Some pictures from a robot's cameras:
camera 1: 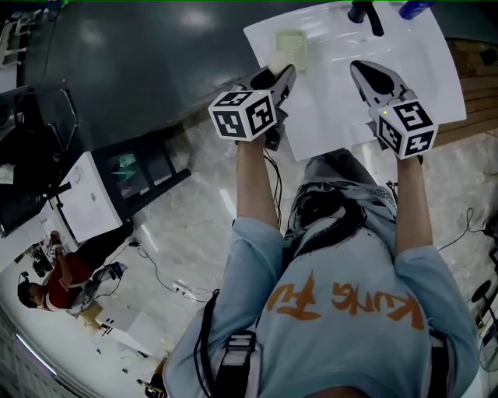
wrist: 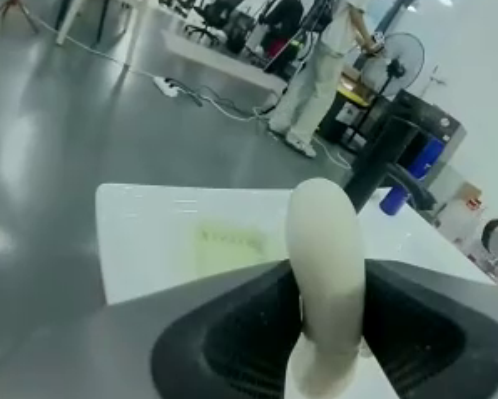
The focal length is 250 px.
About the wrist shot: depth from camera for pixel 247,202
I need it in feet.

1.1 feet.

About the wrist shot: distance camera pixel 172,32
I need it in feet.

It's about 10.8 feet away.

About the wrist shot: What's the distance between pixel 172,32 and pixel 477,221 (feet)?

roughly 14.3 feet

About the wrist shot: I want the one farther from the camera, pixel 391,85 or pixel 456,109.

The farther one is pixel 391,85.

